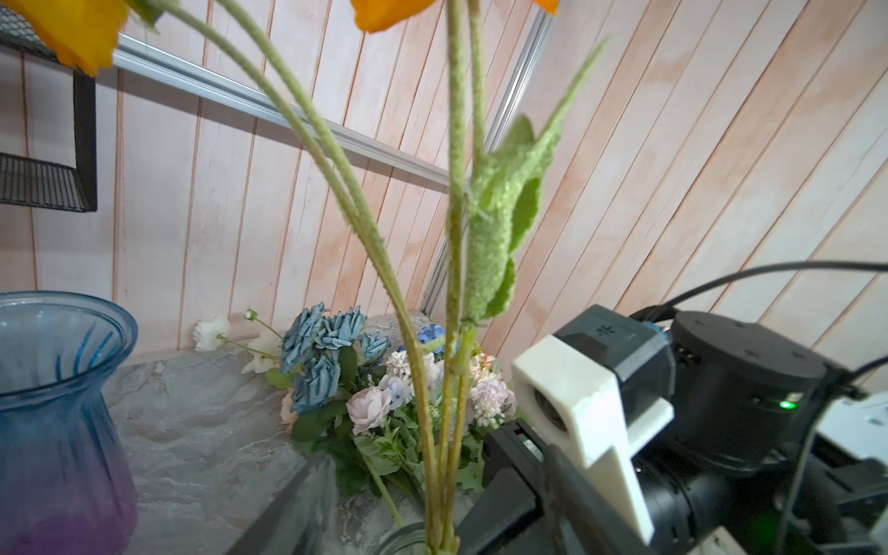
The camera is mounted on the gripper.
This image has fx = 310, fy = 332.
Query: If both were the same real size, which would look bigger in the photo: the peach rose stem at pixel column 377, row 478 or the vase at pixel column 66, row 334?
Result: the vase
Query: Once the picture is rotated 180 degrees, which would have the larger top-origin y pixel value, the vase at pixel column 66, row 334 or the peach rose stem at pixel column 377, row 478?
Result: the vase
Query: If a cover slid in from the right edge of the image, would the vase at pixel column 66, row 334 be hidden before or after the peach rose stem at pixel column 377, row 478?
Result: after
Query: A rangefinder aimed at the peach rose stem at pixel column 377, row 478 accidentally measured the vase at pixel column 66, row 334 instead. Is the resulting reading for the peach rose stem at pixel column 377, row 478 too low or too high?
Result: too low
